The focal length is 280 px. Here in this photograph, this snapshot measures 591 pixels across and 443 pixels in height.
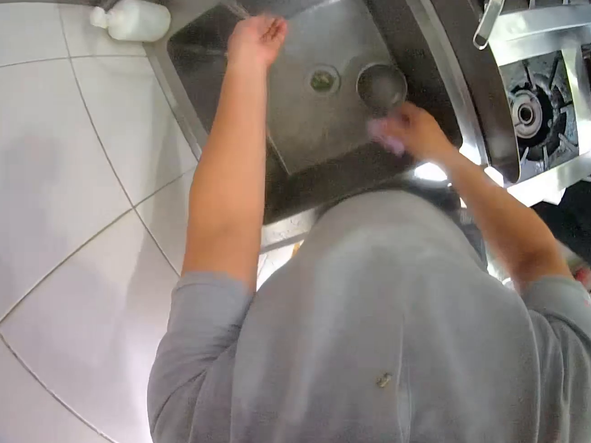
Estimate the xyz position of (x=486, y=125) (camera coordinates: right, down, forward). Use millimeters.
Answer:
(397, -194, 454)

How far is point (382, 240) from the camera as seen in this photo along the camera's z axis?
0.31 m

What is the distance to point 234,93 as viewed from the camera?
1.219 ft

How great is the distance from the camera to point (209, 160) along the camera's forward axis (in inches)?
13.83

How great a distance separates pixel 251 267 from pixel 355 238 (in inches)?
5.33

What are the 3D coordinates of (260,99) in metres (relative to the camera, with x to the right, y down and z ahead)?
(-0.056, -0.185, 0.393)

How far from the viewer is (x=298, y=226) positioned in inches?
25.60

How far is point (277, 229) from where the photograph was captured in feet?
2.17

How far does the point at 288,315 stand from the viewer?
0.26 meters

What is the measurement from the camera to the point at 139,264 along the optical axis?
0.37m

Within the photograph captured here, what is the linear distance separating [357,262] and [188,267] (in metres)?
0.20

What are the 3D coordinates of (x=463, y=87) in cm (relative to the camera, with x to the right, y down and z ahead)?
(33.2, -26.3, 43.3)

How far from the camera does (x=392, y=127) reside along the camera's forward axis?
0.48 metres

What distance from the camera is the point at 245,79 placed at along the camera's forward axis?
14.92 inches
